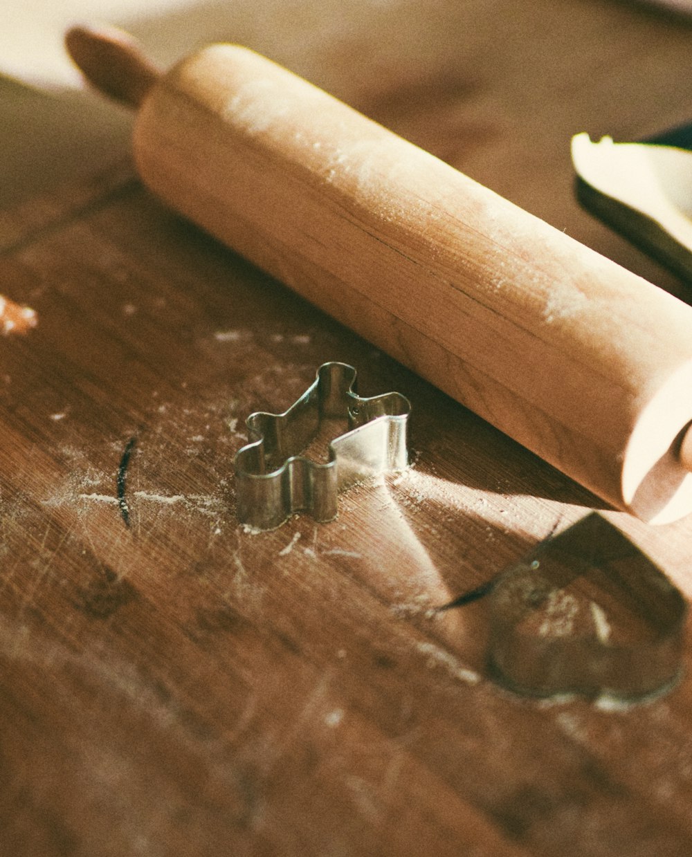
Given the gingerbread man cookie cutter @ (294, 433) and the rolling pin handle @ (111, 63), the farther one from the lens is the rolling pin handle.
